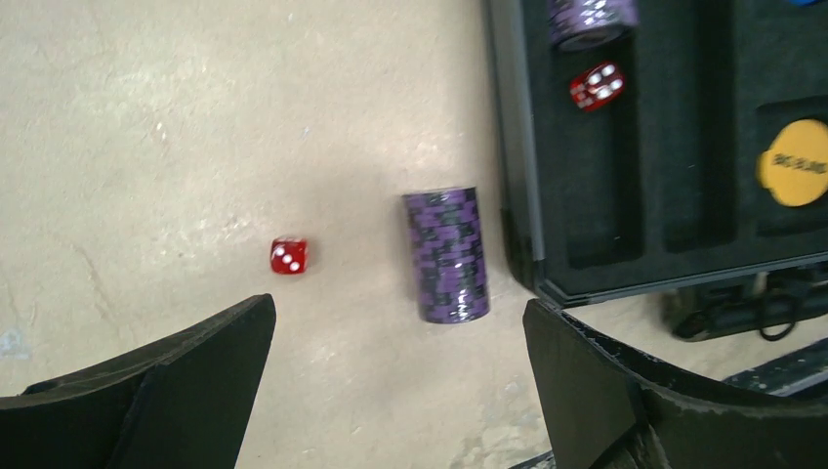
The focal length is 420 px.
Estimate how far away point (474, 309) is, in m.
0.214
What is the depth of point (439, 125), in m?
0.237
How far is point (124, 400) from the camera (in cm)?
7.2
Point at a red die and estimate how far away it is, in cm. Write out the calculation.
Position in the image: (596, 87)
Endpoints: (587, 70), (607, 102)
Size in pixels = √((607 − 587)² + (102 − 70)²) = 38 px
Physical size ≈ 1.8 cm
Distance from the camera = focal length × physical size / size in pixels = 420 × 1.8 / 38 = 19.9 cm
